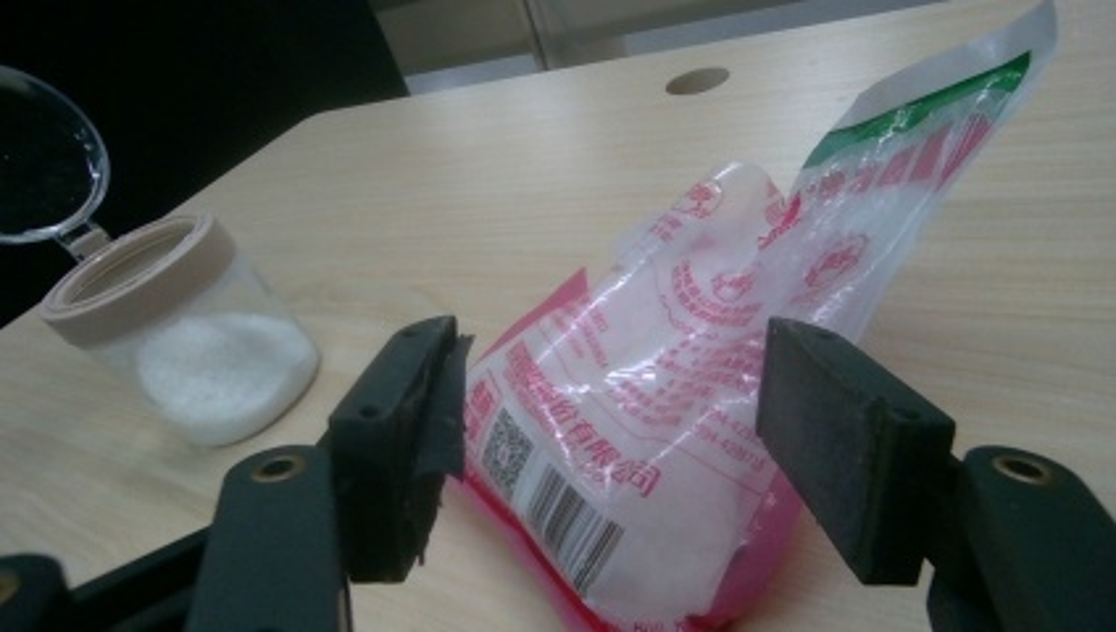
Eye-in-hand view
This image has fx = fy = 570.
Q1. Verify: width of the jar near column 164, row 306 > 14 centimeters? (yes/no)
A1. No.

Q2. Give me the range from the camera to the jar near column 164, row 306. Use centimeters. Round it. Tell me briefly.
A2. The jar near column 164, row 306 has a depth from the camera of 24 centimeters.

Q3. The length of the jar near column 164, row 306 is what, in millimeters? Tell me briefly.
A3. Lengthwise, the jar near column 164, row 306 comes in at around 115 millimeters.

